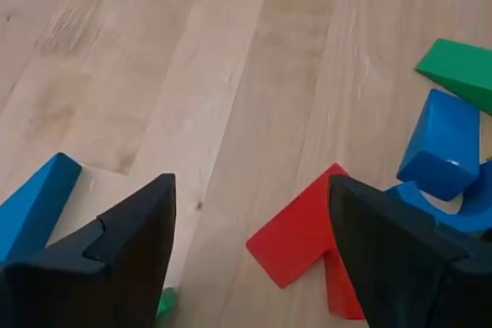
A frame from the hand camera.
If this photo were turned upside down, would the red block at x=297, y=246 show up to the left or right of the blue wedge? left
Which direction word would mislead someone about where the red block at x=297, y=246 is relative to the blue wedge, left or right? left
